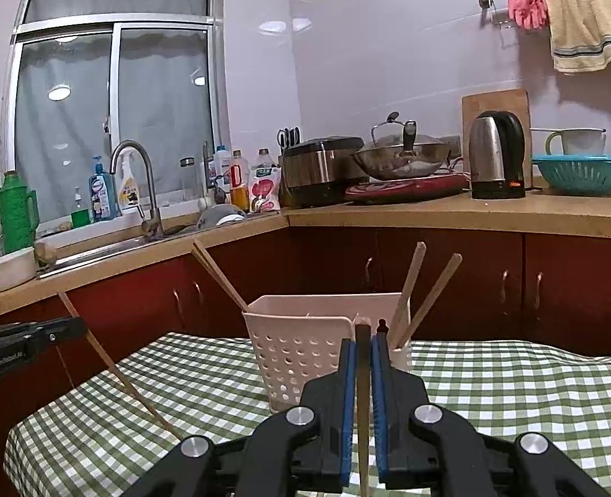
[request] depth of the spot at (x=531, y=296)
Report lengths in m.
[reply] 0.550 meters
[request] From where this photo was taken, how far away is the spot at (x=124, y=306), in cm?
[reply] 77.6 centimeters
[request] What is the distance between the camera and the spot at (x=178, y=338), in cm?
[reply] 70.7 centimeters
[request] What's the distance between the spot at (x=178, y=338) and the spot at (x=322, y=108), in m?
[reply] 1.368 meters
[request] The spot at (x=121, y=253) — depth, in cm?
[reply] 80.1 centimeters
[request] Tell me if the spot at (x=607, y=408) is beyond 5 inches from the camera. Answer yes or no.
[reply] Yes
